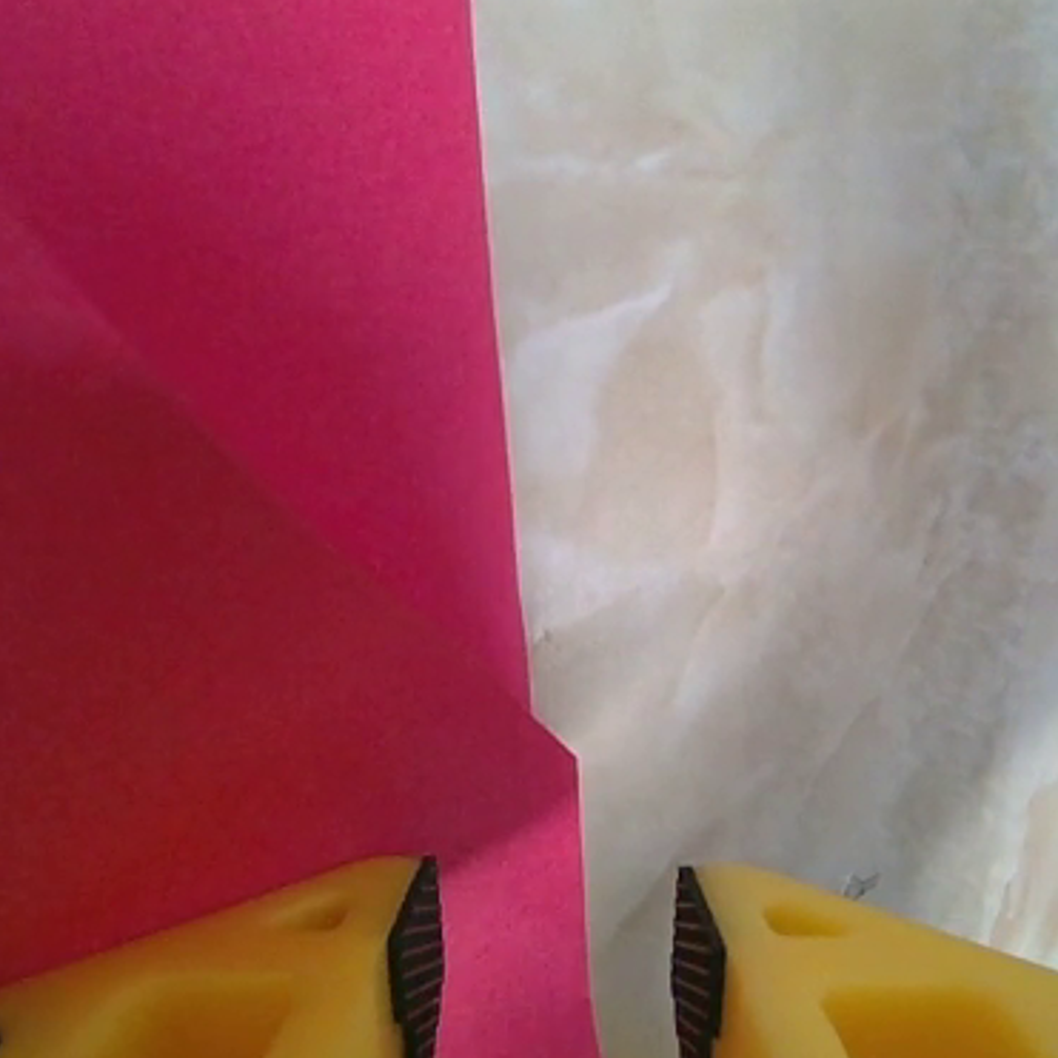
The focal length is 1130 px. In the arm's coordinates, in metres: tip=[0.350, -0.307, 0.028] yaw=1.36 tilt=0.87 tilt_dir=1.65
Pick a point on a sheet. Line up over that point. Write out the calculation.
Sheet: pixel (84, 469)
Spot straight below the gripper: (487, 878)
Offset right in the picture ~ -0.032 m
Offset up in the picture ~ 0.041 m
Picture right, in the arm's axes = (cos(yaw), sin(yaw)) = (cos(1.36), sin(1.36)) = (0.209, 0.978)
Picture up, in the arm's axes = (-sin(yaw), cos(yaw)) = (-0.978, 0.209)
Move = offset right * picture right + offset up * picture up = -0.032 * (0.209, 0.978) + 0.041 * (-0.978, 0.209) = (-0.047, -0.023) m
Goal = tip + move = (0.350, -0.307) + (-0.047, -0.023) = (0.303, -0.330) m
Distance to move = sqrt((-0.047)**2 + (-0.023)**2) = 0.052 m
Lined up to begin with (within 0.02 m)? 0.052 >= 0.02, so no
